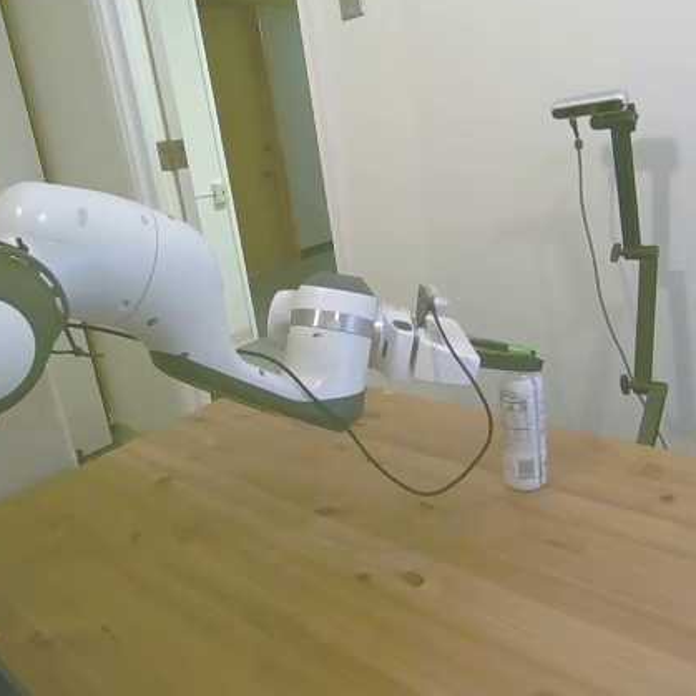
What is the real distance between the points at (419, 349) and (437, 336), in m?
0.077
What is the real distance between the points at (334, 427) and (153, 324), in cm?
23.3
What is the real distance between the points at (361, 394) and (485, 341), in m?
0.228
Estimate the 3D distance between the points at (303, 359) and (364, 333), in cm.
7.4
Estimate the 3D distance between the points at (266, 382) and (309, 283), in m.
0.133
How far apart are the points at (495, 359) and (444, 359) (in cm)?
10.3
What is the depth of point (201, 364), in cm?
60.6
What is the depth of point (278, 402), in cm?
66.6
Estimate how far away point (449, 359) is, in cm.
75.7
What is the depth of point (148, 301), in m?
0.557
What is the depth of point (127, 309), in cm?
55.4
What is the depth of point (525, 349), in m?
0.873
